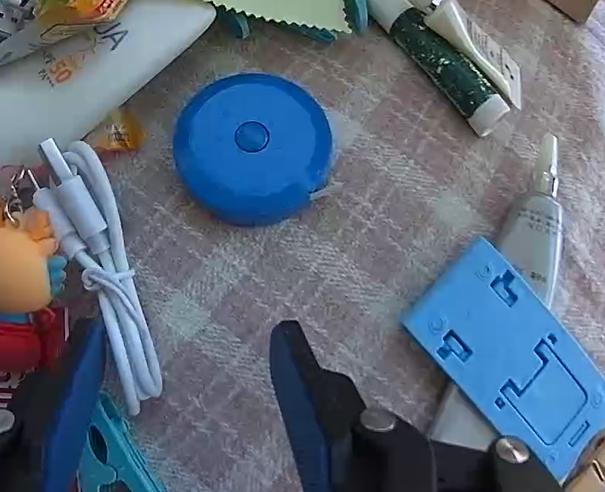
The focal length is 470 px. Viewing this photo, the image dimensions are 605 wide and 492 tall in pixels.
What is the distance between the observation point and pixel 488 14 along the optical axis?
0.175 metres

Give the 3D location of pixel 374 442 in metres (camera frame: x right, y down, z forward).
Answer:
(0.014, 0.034, 0.077)

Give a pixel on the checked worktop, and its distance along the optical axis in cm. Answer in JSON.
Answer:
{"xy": [454, 173], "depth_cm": 15.4}

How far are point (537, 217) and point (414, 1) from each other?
81 millimetres

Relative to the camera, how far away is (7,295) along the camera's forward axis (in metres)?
0.102

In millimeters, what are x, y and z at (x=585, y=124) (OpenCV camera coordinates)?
(118, -44, 163)

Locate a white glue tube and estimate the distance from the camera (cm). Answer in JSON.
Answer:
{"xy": [531, 226], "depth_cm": 13.8}

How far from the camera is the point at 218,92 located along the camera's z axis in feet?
0.460

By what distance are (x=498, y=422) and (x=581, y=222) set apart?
80mm

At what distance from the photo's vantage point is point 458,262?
0.133 metres

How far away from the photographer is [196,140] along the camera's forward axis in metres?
0.136

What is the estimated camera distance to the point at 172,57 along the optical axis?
131 millimetres

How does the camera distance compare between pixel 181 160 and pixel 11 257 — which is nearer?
pixel 11 257

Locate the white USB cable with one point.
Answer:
(101, 257)

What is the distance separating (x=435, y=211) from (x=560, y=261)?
5.2 cm

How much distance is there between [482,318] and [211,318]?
0.079 m

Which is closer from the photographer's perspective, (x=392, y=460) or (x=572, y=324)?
(x=392, y=460)

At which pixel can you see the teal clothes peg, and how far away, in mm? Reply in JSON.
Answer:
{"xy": [124, 472], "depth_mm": 110}

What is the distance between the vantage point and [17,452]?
0.064 m

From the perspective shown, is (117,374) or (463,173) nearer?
(117,374)

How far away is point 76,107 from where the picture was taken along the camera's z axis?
4.70 inches
